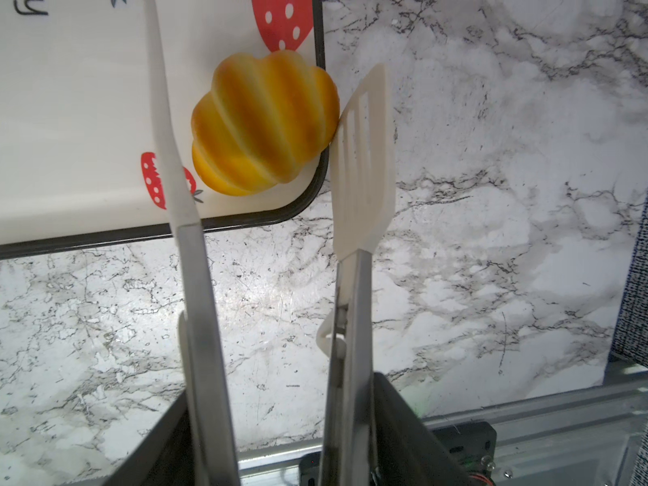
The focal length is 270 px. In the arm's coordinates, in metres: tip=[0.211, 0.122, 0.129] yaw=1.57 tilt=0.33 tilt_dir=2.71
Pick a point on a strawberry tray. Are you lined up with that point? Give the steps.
Strawberry tray: pixel (35, 157)
Going straight down, the gripper lands at: (268, 275)
Error right in the picture: about -0.142 m
Error up in the picture: about 0.080 m
Picture right, in the arm's axes = (cos(yaw), sin(yaw)) = (cos(1.57), sin(1.57)) = (0.001, 1.000)
Picture up, in the arm's axes = (-sin(yaw), cos(yaw)) = (-1.000, 0.001)
Move = error right * picture right + error up * picture up = -0.142 * (0.001, 1.000) + 0.080 * (-1.000, 0.001) = (-0.080, -0.142) m
New position = tip + move = (0.211, 0.122) + (-0.080, -0.142) = (0.131, -0.020) m
Distance to move = sqrt((-0.080)^2 + (-0.142)^2) = 0.163 m
Lined up (within 0.02 m)? 0.163 >= 0.02, so no
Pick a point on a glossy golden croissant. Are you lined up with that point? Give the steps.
Glossy golden croissant: pixel (265, 118)
Going straight down, the gripper lands at: (268, 275)
Error right in the picture: about -0.004 m
Error up in the picture: about 0.095 m
Picture right, in the arm's axes = (cos(yaw), sin(yaw)) = (cos(1.57), sin(1.57)) = (0.001, 1.000)
Picture up, in the arm's axes = (-sin(yaw), cos(yaw)) = (-1.000, 0.001)
Move = error right * picture right + error up * picture up = -0.004 * (0.001, 1.000) + 0.095 * (-1.000, 0.001) = (-0.095, -0.004) m
New position = tip + move = (0.211, 0.122) + (-0.095, -0.004) = (0.116, 0.118) m
Distance to move = sqrt((-0.095)^2 + (-0.004)^2) = 0.095 m
Lined up (within 0.02 m)? 0.095 >= 0.02, so no
